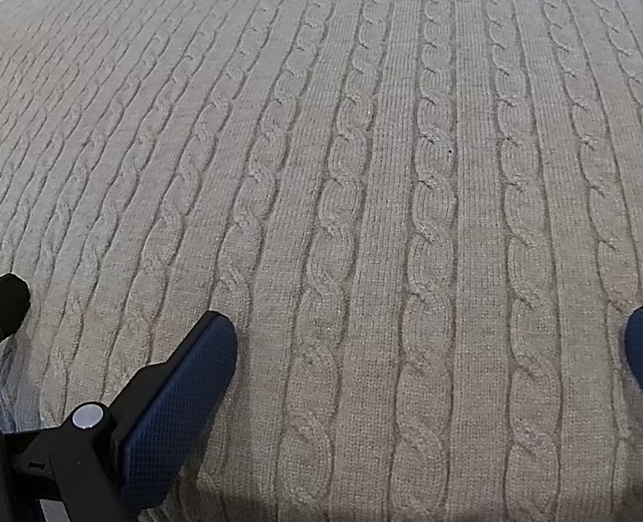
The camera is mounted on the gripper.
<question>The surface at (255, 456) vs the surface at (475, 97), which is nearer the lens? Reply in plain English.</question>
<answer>The surface at (255, 456) is the nearer one.</answer>
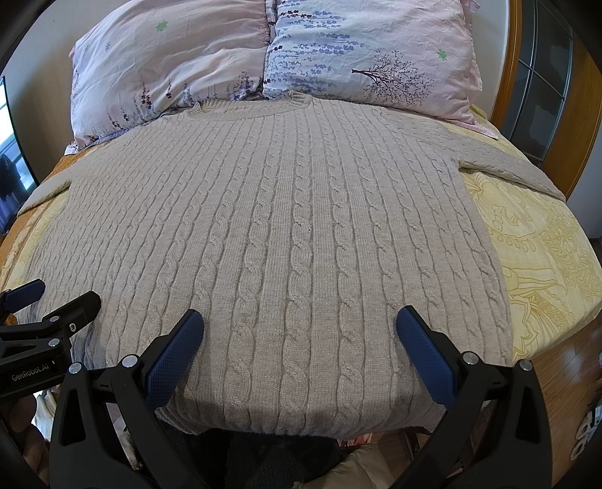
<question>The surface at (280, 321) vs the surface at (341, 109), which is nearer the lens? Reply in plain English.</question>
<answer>The surface at (280, 321) is the nearer one.</answer>
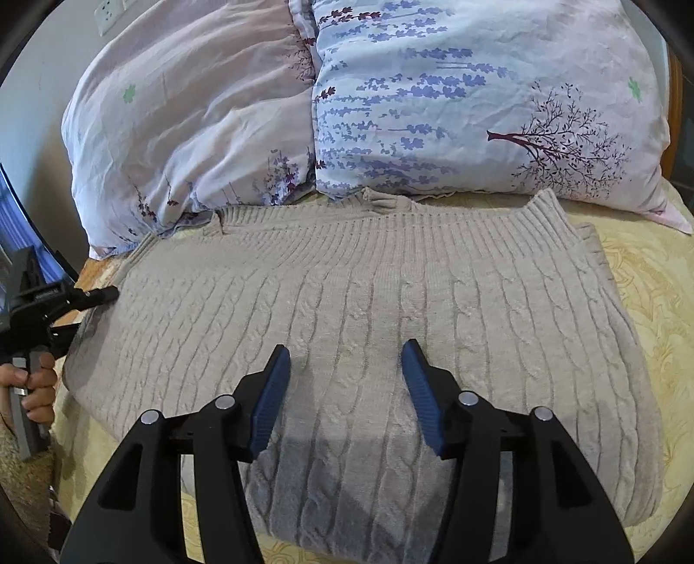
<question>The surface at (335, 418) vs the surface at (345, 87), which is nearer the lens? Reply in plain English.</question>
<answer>The surface at (335, 418) is the nearer one.</answer>
